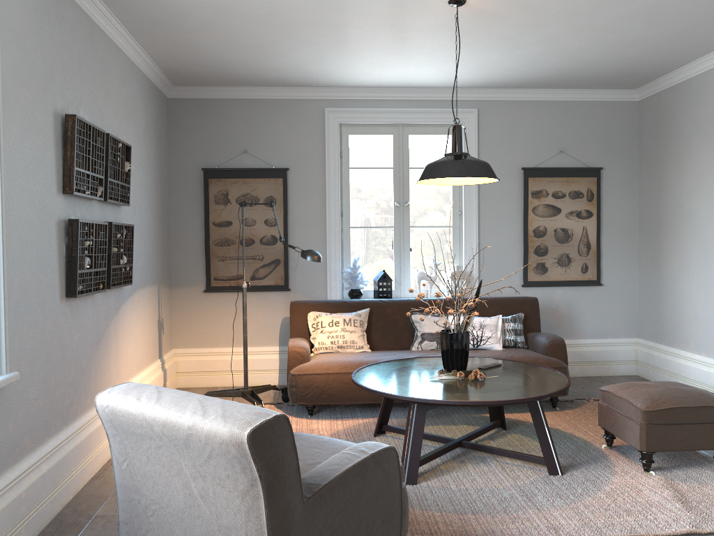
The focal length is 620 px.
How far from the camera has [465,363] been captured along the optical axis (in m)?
3.73

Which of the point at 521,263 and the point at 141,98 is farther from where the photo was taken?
the point at 521,263

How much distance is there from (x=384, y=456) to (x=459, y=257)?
3862 millimetres

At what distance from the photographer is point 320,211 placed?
5.77 meters

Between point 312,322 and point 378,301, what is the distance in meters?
0.60

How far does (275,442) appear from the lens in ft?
5.87

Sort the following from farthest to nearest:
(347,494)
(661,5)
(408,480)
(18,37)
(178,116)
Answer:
(178,116) > (661,5) > (408,480) > (18,37) > (347,494)

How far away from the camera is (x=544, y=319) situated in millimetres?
5960

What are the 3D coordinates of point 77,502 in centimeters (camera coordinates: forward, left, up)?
(314, 142, -121)

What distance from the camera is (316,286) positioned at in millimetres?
5789

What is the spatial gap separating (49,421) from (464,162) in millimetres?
2566

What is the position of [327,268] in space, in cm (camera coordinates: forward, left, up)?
(575, 28, -4)

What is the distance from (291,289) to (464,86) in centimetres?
246

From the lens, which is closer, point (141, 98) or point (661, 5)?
point (661, 5)

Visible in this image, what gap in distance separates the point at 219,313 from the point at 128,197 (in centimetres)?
180

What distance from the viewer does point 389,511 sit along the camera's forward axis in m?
2.26

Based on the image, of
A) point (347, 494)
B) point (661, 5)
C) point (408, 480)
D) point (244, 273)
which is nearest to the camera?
point (347, 494)

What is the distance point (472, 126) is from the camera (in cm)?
584

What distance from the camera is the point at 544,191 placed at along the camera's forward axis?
5.88 metres

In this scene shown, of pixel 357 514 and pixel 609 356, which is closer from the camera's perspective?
pixel 357 514

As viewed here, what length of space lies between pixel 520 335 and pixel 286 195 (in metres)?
2.42

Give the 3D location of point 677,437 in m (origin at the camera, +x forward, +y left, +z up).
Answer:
(3.34, -1.73, -0.94)

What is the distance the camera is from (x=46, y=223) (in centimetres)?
302
